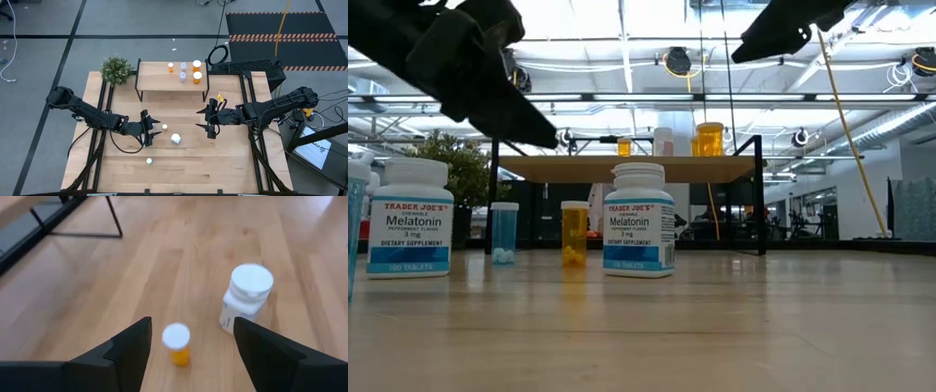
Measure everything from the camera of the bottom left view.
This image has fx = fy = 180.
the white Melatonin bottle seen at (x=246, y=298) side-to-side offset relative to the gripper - right by 59 millimeters
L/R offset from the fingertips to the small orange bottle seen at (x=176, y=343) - left by 9 millimeters
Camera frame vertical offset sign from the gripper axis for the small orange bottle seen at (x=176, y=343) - down
